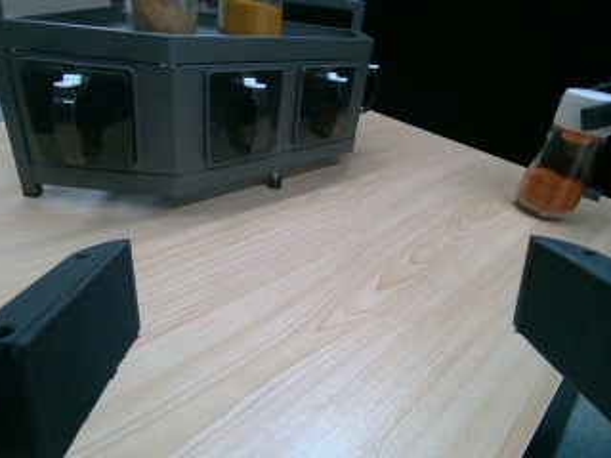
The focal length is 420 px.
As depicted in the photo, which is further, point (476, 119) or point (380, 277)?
point (476, 119)

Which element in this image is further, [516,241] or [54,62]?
[516,241]

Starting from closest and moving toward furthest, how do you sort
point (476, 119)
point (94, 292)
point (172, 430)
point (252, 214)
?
point (94, 292) < point (172, 430) < point (252, 214) < point (476, 119)

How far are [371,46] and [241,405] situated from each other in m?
0.42

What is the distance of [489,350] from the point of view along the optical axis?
0.973 feet

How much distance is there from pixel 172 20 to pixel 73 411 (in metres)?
0.35

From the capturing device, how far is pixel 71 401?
0.07 m

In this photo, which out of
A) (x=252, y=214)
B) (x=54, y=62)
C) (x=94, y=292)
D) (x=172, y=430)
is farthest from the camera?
(x=252, y=214)

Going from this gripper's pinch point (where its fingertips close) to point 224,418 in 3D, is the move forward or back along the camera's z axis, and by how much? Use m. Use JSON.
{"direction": "forward", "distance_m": 0.100}

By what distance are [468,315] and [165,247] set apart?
9.81 inches

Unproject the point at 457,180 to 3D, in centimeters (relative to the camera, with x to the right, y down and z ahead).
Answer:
(21.8, -7.0, 61.0)

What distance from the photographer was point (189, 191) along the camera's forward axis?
1.272ft

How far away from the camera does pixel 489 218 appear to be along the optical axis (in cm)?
50.5

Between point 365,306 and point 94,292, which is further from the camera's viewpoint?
point 365,306

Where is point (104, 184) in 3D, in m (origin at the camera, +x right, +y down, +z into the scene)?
(-0.185, -0.041, 0.370)

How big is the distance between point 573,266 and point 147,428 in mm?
198

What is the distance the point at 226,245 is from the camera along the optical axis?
35.8 centimetres

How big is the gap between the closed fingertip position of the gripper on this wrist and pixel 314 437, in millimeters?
142

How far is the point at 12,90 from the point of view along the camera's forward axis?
0.32 metres

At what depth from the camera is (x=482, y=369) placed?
279 mm

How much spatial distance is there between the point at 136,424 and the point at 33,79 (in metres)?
0.27

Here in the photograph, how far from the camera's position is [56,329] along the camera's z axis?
0.06m

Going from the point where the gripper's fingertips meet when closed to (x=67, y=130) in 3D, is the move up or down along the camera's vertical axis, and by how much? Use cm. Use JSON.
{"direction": "up", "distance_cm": 8.4}

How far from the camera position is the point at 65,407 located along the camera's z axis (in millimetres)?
66

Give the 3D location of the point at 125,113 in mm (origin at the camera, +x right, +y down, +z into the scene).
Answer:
(-148, -94, 331)

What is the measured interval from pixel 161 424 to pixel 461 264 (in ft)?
0.98

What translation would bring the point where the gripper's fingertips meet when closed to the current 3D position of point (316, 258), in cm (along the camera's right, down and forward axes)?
(0.5, 1.8, 25.0)
